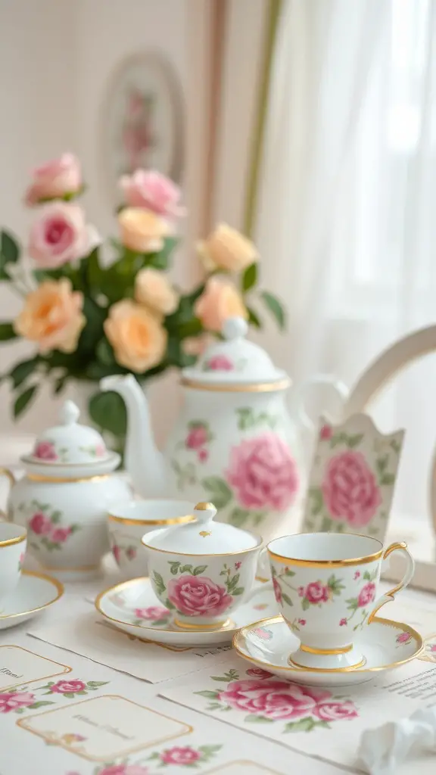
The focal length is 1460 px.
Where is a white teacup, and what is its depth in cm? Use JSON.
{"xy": [331, 592], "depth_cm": 102.9}
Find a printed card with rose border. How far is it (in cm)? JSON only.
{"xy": [352, 477], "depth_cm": 133.5}
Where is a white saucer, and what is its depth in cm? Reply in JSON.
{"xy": [371, 642], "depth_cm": 109.8}
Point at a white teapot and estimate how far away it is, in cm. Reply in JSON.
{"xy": [223, 437], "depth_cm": 137.3}
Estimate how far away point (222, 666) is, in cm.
108.7
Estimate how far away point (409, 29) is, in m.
1.816
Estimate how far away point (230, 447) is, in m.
1.369
